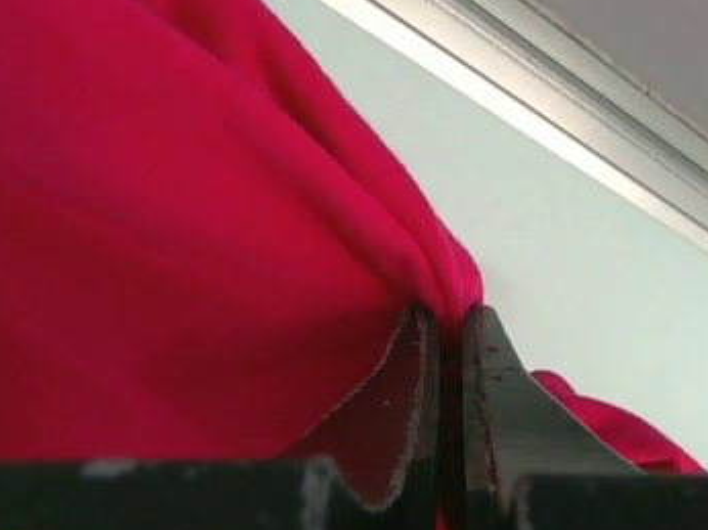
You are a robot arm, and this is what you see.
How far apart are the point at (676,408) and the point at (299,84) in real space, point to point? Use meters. 0.159 m.
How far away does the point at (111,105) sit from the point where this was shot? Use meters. 0.145 m.
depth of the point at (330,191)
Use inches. 5.9 in.
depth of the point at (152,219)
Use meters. 0.146 m.
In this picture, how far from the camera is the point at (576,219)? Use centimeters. 22.2 cm.
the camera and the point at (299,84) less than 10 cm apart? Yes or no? No.
